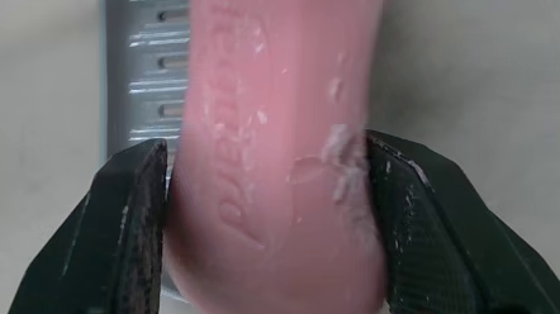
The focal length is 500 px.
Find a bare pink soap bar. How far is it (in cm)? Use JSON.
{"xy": [275, 250], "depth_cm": 7.8}
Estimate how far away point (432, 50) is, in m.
0.101
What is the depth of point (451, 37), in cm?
10.2
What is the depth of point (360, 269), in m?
0.079
